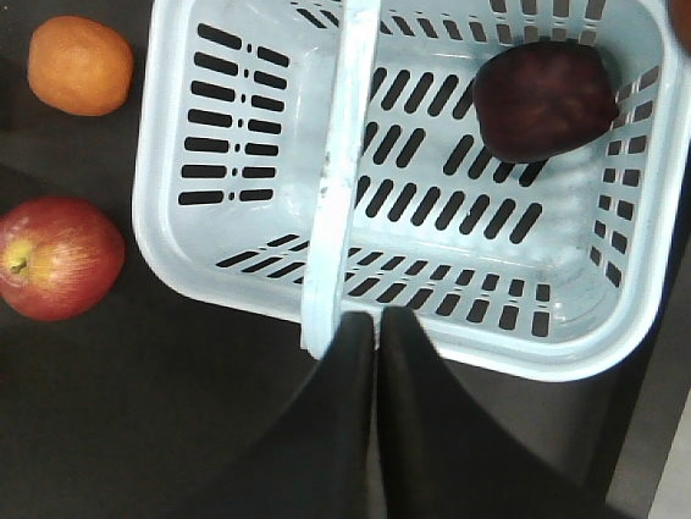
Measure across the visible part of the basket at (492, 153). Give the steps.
Real size ≈ 26.7 cm
Endpoints: (142, 117), (682, 173)
Apparent size = √((682 - 142)² + (173 - 117)²) = 543 px
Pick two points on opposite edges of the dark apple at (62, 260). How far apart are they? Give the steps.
Real size ≈ 9.2 cm
Endpoints: (62, 197), (62, 319)
Apparent size = 319 - 197 = 122 px
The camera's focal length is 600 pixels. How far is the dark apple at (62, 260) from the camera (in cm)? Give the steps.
Distance = focal length × real size / apparent size = 600 × 9.2 / 122 = 45.2 cm
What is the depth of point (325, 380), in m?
0.09
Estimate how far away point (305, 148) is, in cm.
45.2
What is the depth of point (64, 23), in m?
0.45
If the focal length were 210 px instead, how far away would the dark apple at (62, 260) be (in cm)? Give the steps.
Distance = focal length × real size / apparent size = 210 × 9.2 / 122 = 15.8 cm
